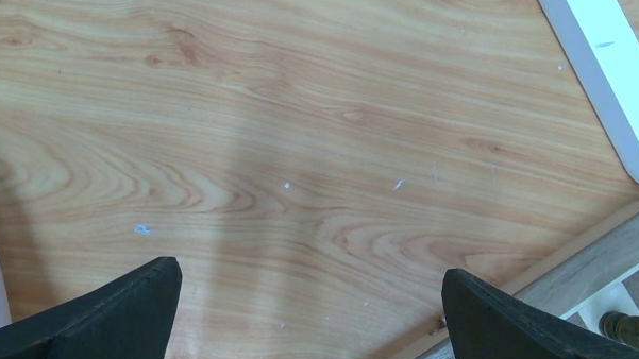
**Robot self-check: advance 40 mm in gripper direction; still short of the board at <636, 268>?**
Yes

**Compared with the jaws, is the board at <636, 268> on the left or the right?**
Right

